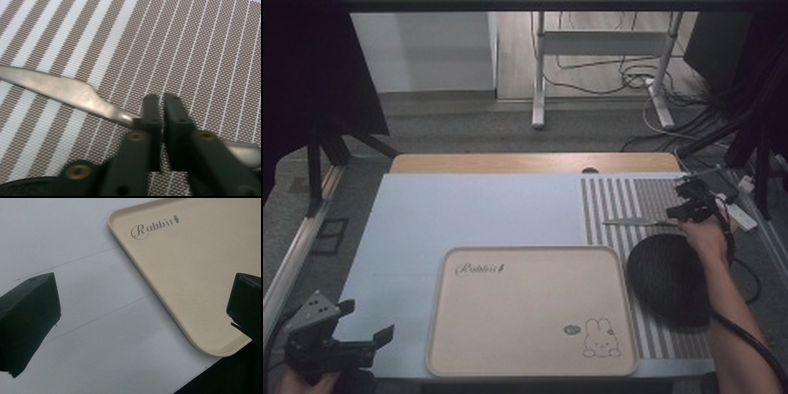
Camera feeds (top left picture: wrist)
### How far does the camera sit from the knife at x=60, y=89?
14.5 centimetres

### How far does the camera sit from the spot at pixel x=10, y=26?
16.8 centimetres

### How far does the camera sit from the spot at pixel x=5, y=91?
15.0 centimetres

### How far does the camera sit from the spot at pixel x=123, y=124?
13.5 centimetres

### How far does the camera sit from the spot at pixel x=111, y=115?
13.7 centimetres

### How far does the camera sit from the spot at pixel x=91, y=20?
16.5 centimetres

